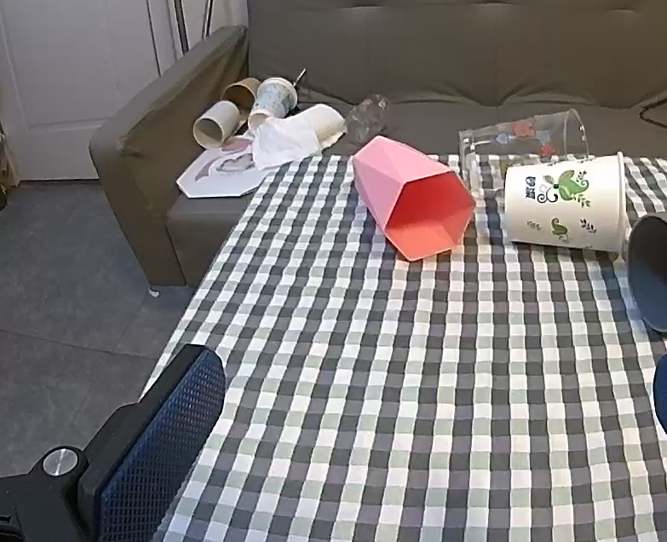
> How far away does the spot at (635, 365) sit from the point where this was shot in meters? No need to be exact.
0.26
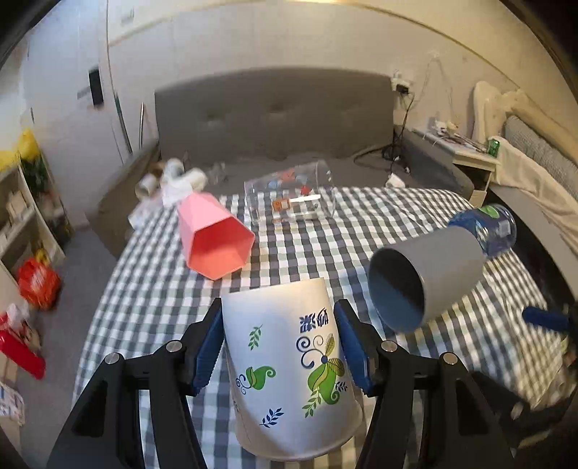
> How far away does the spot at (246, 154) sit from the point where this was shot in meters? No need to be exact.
0.96
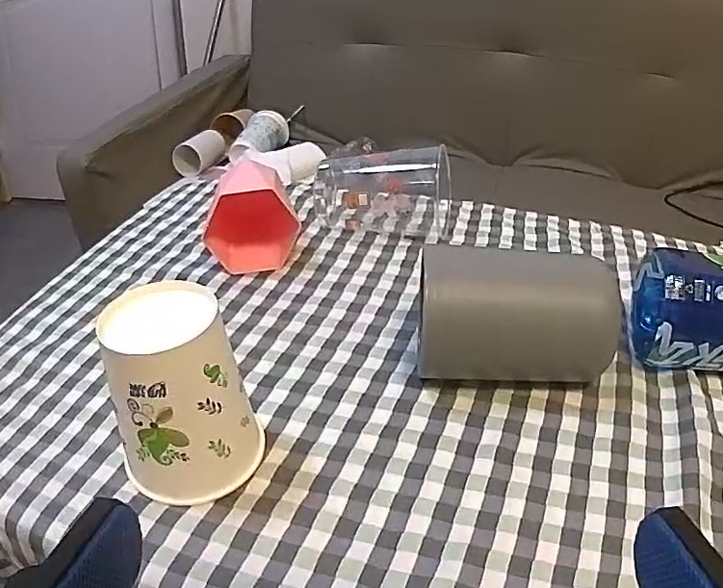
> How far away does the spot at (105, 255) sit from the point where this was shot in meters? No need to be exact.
0.45
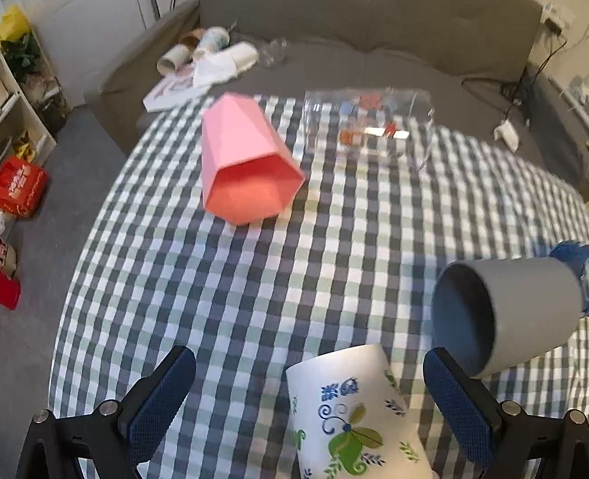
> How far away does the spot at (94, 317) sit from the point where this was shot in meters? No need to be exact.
0.17
